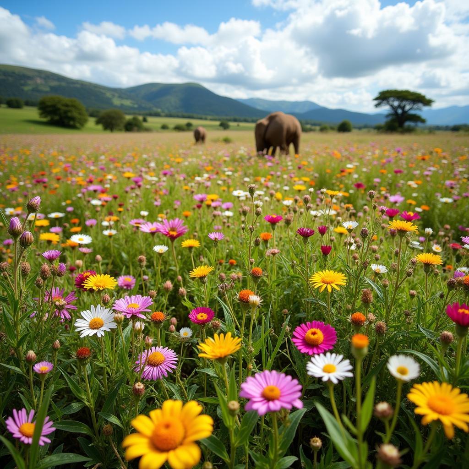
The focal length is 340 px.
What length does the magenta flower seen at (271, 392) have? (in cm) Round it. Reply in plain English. The length of the magenta flower seen at (271, 392) is about 7 cm.
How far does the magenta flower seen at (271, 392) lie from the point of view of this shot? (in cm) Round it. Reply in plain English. The magenta flower seen at (271, 392) appears at a camera distance of 38 cm.
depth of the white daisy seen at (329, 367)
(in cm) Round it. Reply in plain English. The estimated depth of the white daisy seen at (329, 367) from the camera is 41 cm.
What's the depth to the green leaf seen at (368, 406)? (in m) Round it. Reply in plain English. The z-distance from the camera to the green leaf seen at (368, 406) is 0.33 m.
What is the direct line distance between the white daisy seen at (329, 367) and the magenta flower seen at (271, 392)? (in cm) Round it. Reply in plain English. The direct distance between the white daisy seen at (329, 367) and the magenta flower seen at (271, 392) works out to 8 cm.
